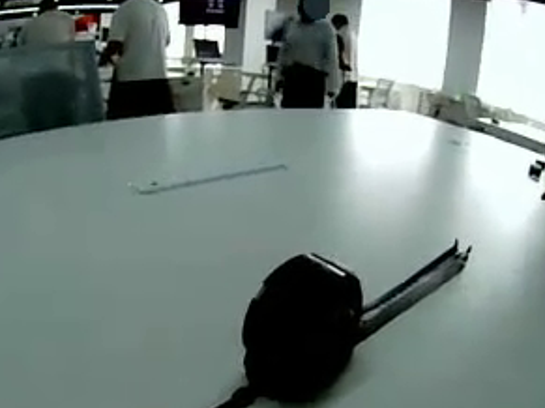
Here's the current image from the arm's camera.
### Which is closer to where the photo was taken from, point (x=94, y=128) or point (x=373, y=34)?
Pretty sure it's point (x=94, y=128).

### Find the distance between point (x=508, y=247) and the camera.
Close to 20.5 inches.

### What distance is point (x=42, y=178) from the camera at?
Looks like 23.7 inches.

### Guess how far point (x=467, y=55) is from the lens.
That's 210.5 inches.

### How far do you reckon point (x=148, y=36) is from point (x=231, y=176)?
It comes to 98.9 inches.

